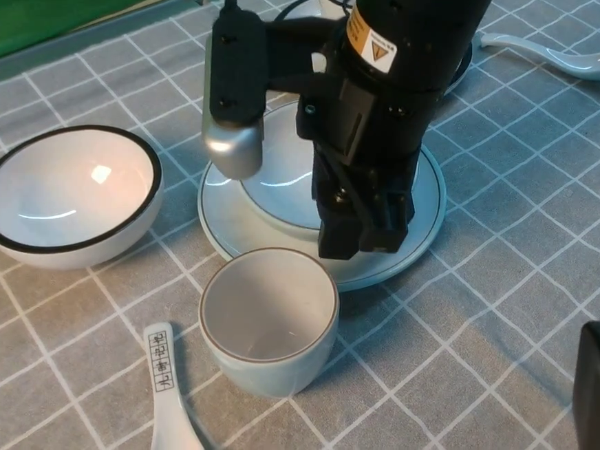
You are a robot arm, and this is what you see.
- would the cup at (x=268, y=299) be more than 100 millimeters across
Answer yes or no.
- no
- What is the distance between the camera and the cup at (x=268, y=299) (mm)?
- 359 millimeters
